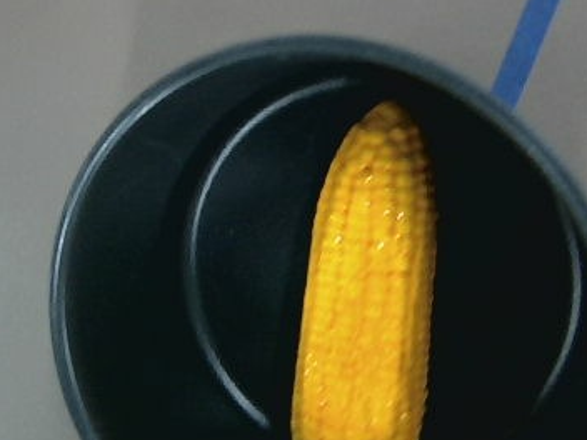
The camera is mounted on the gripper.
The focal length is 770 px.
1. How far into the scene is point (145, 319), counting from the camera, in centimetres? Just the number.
29.6
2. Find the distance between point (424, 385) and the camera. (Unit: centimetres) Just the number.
28.7
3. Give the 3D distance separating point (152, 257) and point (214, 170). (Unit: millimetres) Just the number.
43
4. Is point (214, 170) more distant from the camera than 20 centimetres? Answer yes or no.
Yes.
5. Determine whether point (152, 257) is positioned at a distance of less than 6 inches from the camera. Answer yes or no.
No.
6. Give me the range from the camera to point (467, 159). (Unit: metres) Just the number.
0.281
